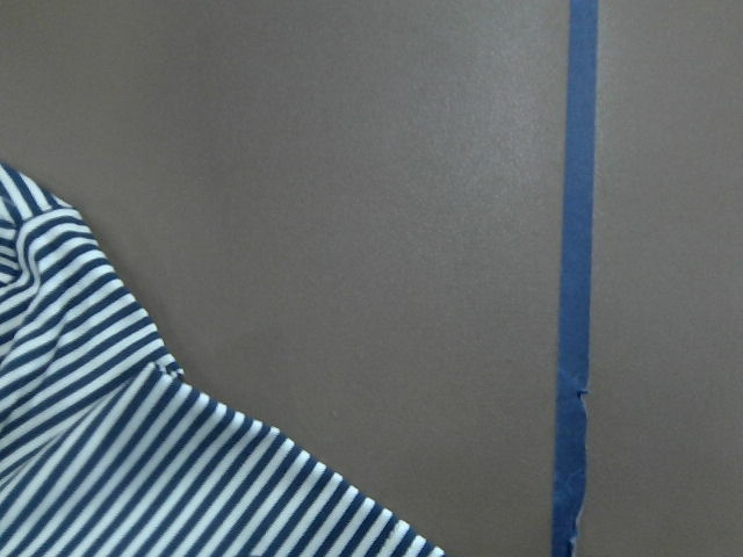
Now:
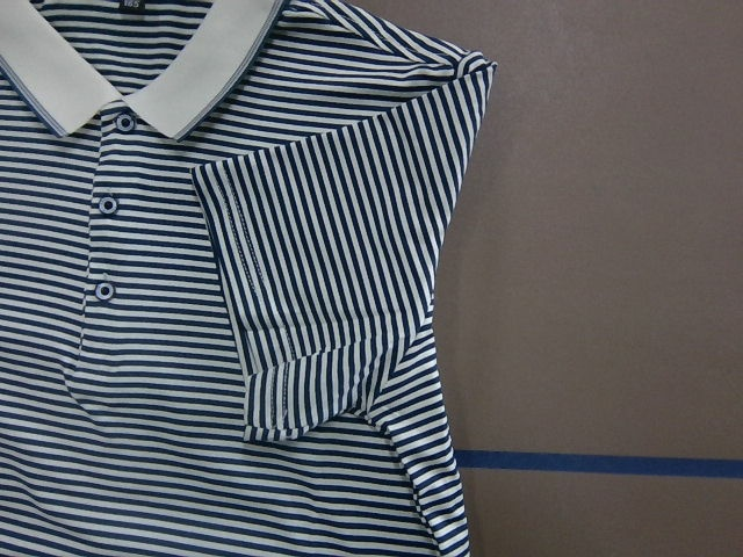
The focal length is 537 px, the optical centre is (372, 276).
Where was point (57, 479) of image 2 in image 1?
out of view
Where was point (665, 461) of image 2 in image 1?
out of view
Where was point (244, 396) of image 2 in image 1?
out of view
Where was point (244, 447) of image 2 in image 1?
out of view
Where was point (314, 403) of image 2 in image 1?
out of view
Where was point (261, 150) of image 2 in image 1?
out of view
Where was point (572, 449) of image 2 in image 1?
out of view
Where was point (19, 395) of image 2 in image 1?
out of view
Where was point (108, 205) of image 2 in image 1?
out of view
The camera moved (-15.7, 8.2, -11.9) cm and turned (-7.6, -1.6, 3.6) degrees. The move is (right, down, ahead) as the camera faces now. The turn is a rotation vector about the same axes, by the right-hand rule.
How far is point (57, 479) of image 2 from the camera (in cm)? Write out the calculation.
Same point in image 1: out of view, so can't triangulate
Estimated depth ~ 30.4 cm
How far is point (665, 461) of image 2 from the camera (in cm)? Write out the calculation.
Same point in image 1: out of view, so can't triangulate
Estimated depth ~ 29.0 cm
